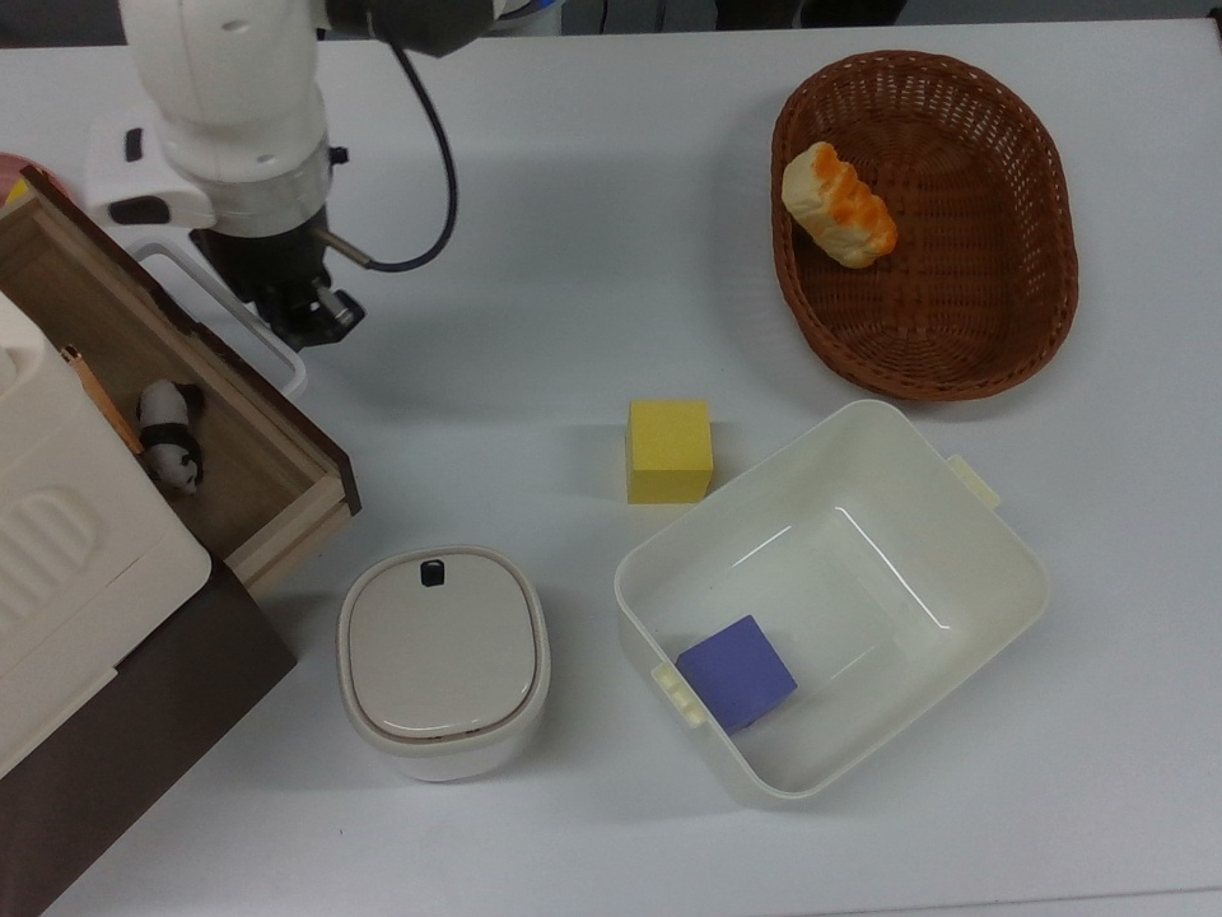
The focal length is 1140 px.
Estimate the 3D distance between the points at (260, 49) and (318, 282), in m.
0.209
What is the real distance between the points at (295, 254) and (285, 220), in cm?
4.3
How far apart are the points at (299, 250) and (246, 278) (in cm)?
3.8
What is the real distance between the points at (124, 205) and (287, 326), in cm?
17.3
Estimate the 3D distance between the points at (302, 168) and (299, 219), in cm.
4.0
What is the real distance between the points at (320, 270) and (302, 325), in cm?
7.0
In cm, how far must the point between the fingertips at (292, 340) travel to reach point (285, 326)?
5.1
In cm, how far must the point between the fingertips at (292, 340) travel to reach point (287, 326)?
5.1
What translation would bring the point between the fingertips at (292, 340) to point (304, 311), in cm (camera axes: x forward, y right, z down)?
-4.9, 2.1, -1.4
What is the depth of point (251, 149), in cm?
56.2
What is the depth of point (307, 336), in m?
0.745
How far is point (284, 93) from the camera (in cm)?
53.8
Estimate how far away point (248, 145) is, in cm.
55.9
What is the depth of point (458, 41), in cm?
59.0
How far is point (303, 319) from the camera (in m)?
0.753
